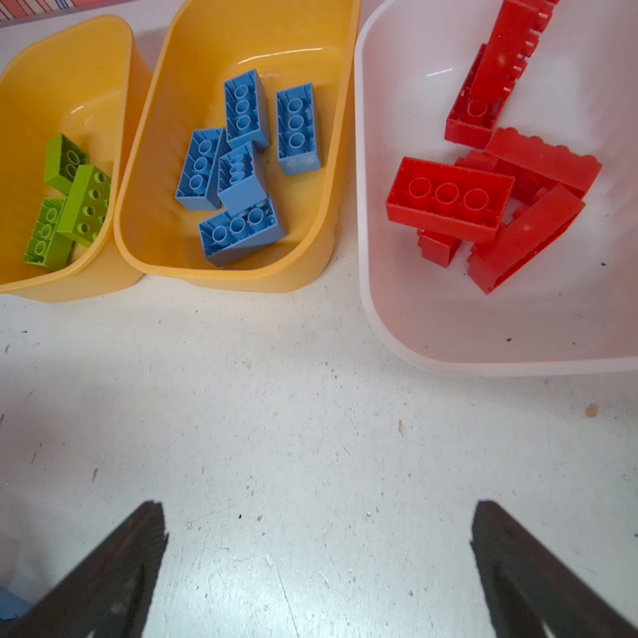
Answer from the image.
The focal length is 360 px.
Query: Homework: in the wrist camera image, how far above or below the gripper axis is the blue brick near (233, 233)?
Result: Up by 1.6 cm
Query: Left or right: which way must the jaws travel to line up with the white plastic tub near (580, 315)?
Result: Right
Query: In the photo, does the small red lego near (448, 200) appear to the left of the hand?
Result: Nope
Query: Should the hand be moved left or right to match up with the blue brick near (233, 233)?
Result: Left
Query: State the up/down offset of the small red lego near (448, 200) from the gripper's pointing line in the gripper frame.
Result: Up by 5.0 cm
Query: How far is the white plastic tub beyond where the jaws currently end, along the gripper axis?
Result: About 13.4 cm
